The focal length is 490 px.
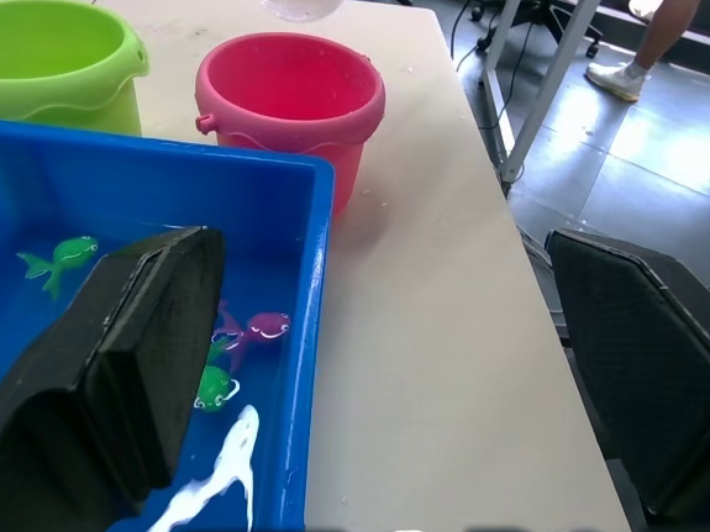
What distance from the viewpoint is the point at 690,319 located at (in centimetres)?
6.2

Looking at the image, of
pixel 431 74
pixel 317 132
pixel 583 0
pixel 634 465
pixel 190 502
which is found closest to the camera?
pixel 634 465

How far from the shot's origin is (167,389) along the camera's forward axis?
0.221ft

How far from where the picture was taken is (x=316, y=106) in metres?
0.351

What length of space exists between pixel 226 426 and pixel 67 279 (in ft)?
0.431

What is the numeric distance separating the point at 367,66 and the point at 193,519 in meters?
0.275

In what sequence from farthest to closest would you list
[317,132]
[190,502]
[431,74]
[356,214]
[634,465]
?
[431,74], [356,214], [317,132], [190,502], [634,465]

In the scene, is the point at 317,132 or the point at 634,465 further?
the point at 317,132

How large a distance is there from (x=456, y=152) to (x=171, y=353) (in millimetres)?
405

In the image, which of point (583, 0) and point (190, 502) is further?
point (583, 0)

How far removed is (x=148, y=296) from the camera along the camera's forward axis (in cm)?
6.4

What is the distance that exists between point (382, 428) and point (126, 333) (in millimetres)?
213

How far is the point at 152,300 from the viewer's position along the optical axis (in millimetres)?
64

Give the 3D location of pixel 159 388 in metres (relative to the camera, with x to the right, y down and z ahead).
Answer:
(-0.026, 0.016, 0.065)

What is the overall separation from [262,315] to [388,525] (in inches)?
4.67

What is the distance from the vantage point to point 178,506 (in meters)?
0.196

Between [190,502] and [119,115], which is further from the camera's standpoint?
[119,115]

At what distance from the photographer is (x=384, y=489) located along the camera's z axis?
0.232 meters

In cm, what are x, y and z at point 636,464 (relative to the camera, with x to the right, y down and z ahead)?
(4.2, 3.0, 7.1)

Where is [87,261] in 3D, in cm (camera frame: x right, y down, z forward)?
(-15.4, -0.3, 27.9)

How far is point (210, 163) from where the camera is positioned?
26.1 centimetres

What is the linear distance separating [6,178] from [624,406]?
1.004 feet

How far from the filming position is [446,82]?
0.530 m
